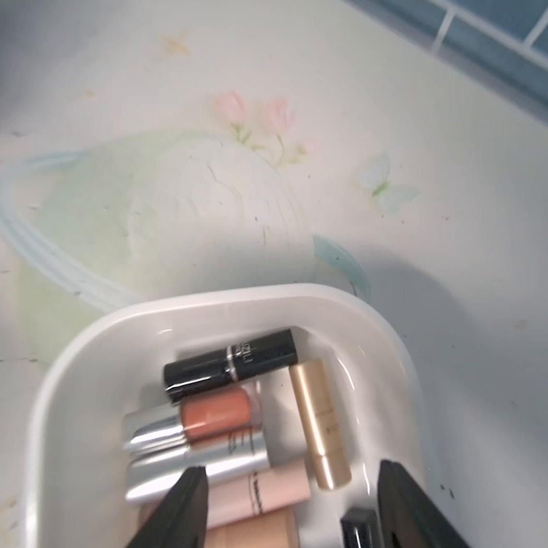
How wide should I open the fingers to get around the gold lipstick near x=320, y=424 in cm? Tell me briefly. 2.0 cm or so.
